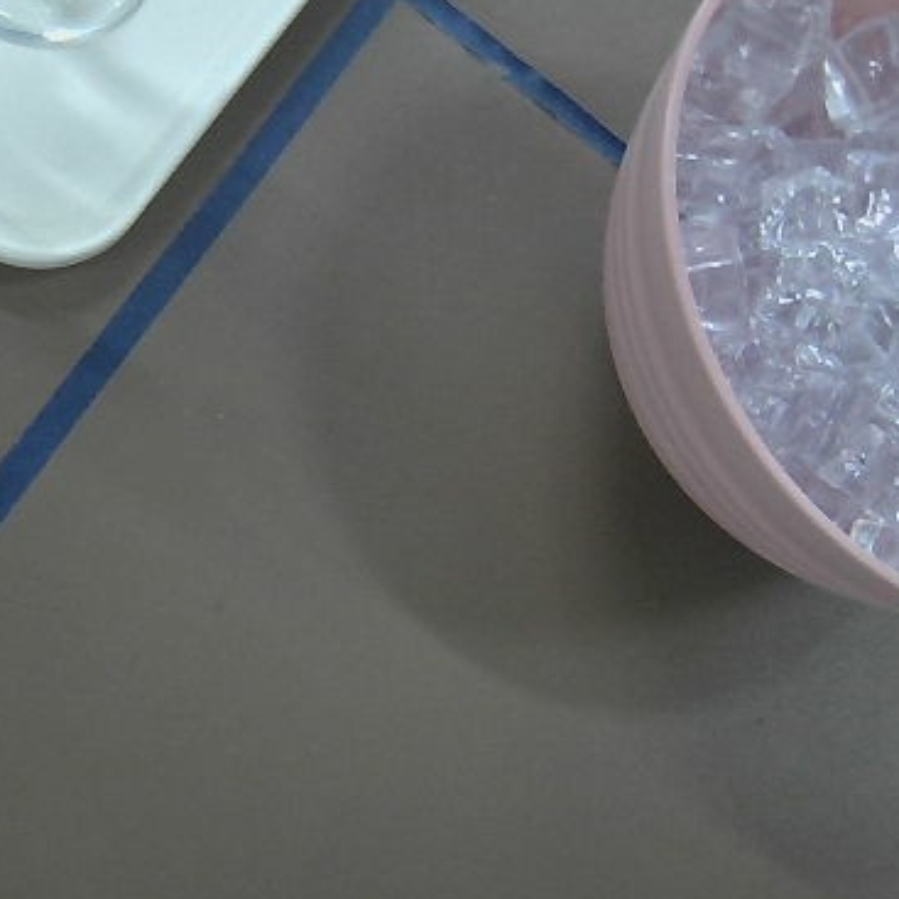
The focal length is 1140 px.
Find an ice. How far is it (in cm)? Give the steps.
Location: (875, 67)
Endpoints: (848, 32), (887, 108)
Apparent size = √((887 − 848)² + (108 − 32)²) = 85 px
Actual size ≈ 2.5 cm
Depth = focal length × actual size / apparent size = 1140 × 2.5 / 85 = 33.5 cm
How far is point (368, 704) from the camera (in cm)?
32.5
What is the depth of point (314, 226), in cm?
34.5
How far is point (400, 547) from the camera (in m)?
0.335
